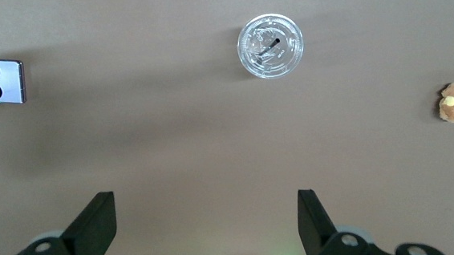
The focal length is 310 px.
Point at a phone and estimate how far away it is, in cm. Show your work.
Pixel: (3, 75)
Edges: (3, 60), (3, 102)
Apparent size = 102 − 60 = 42 px
Actual size ≈ 8.4 cm
Distance = focal length × actual size / apparent size = 310 × 8.4 / 42 = 62.0 cm
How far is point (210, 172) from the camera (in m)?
0.66
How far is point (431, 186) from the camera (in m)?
0.66
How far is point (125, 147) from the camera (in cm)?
65.0
